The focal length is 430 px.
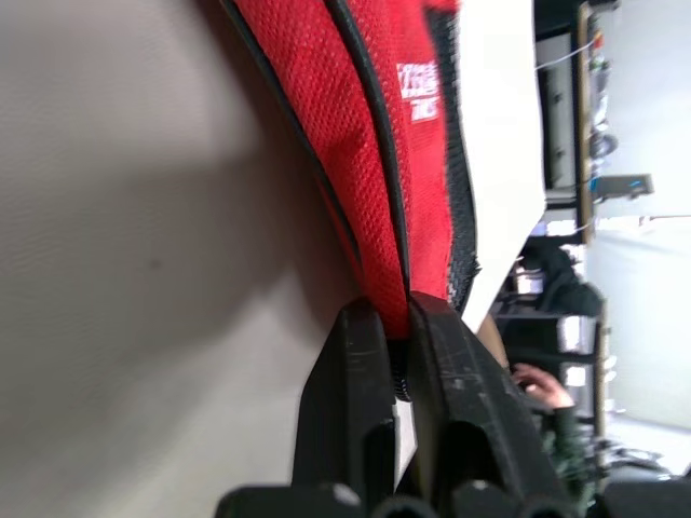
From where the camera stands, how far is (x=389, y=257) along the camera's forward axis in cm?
8.6

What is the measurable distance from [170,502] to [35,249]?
0.07 meters

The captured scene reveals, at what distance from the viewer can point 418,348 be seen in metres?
0.08

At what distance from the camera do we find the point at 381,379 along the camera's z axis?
0.07 metres

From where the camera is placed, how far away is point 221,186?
0.338 ft

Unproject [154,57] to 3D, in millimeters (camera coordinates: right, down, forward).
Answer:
(-39, -42, 86)

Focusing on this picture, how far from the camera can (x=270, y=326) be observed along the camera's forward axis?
122mm

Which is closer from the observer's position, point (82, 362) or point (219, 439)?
point (82, 362)

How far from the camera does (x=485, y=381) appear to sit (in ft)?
0.22

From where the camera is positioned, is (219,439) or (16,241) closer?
(16,241)

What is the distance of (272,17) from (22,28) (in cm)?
4.1

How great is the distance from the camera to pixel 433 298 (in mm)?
90

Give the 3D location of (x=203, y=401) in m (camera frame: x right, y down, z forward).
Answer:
(-0.035, 0.035, 0.105)

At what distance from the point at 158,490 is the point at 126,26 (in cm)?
10.0

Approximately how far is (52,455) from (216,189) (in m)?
0.06

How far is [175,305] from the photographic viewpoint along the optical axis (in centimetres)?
9.5

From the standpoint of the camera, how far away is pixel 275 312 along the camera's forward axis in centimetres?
12.3

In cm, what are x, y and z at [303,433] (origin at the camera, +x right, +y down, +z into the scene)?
(-0.6, 2.5, 6.2)

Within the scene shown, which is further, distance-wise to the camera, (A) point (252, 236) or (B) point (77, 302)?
(A) point (252, 236)

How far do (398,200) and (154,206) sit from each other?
2.00 inches
